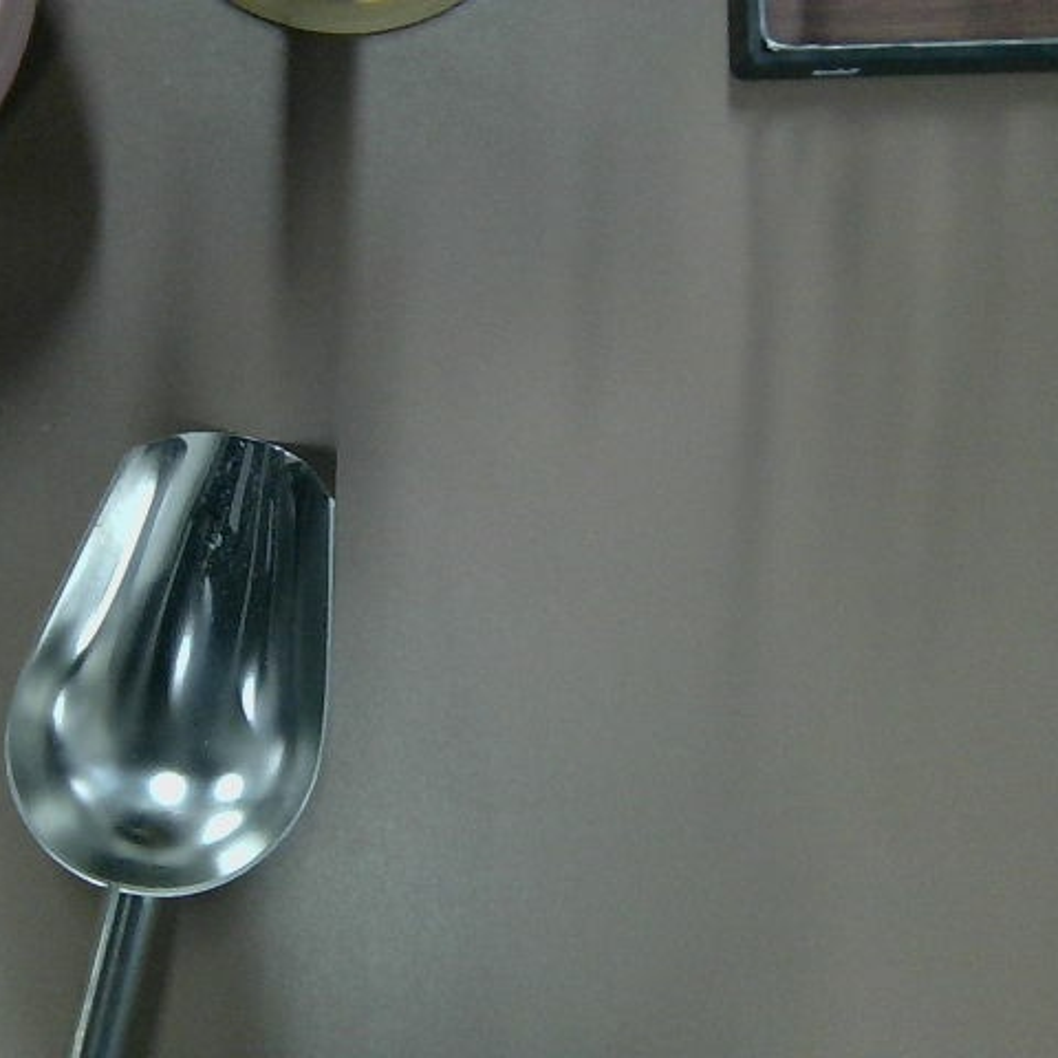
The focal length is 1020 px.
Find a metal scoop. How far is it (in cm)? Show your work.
Location: (164, 732)
Edge pixels: (6, 738), (319, 753)
Size in pixels = sqrt((319 - 6)^2 + (753 - 738)^2) = 313 px
Physical size ≈ 9.6 cm
Distance = focal length * physical size / size in pixels = 1020 * 9.6 / 313 = 31.3 cm
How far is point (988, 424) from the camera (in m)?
0.37
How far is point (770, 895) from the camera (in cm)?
37.6
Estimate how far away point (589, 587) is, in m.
0.36
